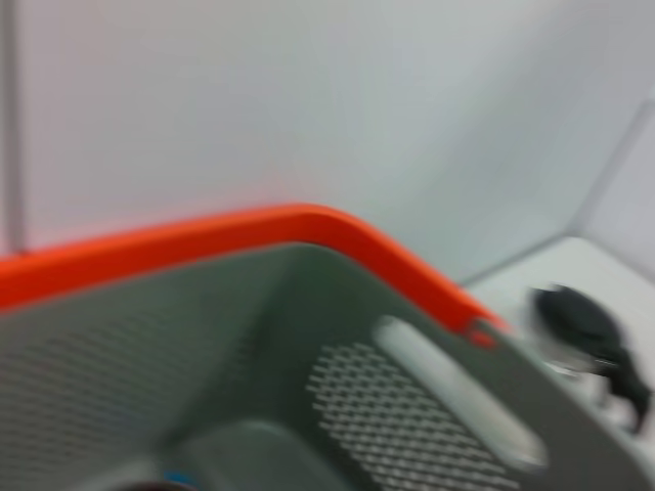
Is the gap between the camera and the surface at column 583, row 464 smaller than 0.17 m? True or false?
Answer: false
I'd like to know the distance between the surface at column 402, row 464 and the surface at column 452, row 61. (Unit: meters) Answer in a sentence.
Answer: From the surface at column 402, row 464 to the surface at column 452, row 61 it is 0.27 m.
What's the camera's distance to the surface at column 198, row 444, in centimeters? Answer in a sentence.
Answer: From where the picture was taken, the surface at column 198, row 444 is about 44 cm away.
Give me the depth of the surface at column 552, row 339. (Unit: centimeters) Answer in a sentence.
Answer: The surface at column 552, row 339 has a depth from the camera of 48 cm.
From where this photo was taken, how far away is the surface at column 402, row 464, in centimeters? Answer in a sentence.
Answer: The surface at column 402, row 464 lies at roughly 40 cm from the camera.
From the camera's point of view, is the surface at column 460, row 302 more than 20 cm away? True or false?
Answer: true
